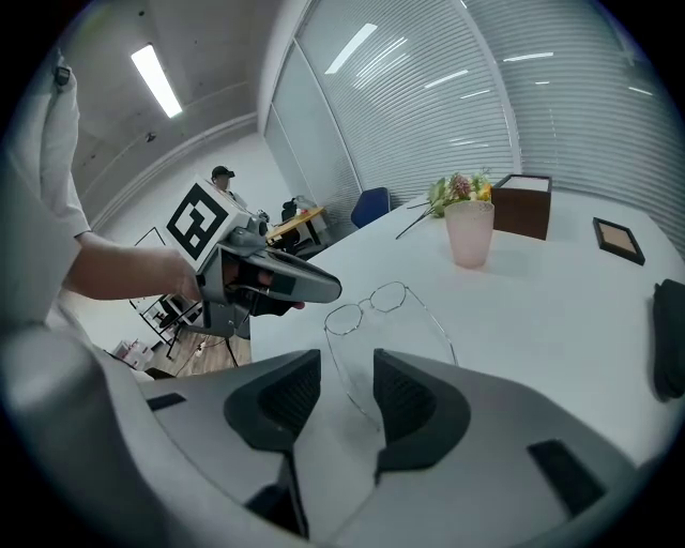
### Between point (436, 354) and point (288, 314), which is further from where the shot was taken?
point (288, 314)

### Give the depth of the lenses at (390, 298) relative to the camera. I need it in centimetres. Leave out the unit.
25.9

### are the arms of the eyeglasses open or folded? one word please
open

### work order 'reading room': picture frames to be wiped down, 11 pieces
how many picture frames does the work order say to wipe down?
the work order says 11 pieces.

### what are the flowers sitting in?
the flowers are in a pink cup-shaped vase.

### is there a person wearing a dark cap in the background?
yes, there is

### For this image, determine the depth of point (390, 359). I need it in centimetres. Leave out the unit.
8.3

